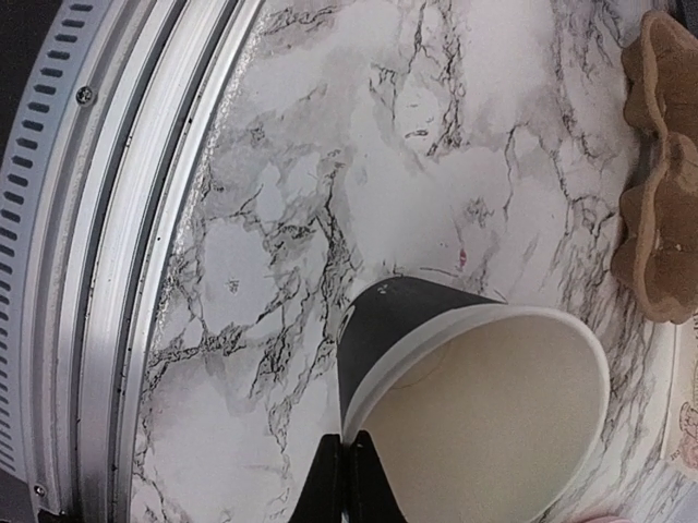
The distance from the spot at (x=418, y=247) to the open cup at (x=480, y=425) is nine centimetres.
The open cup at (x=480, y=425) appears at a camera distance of fourteen centimetres.
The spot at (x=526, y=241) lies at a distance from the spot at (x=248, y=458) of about twenty-one centimetres.
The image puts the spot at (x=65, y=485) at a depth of nineteen centimetres.
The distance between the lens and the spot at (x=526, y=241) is twenty centimetres.
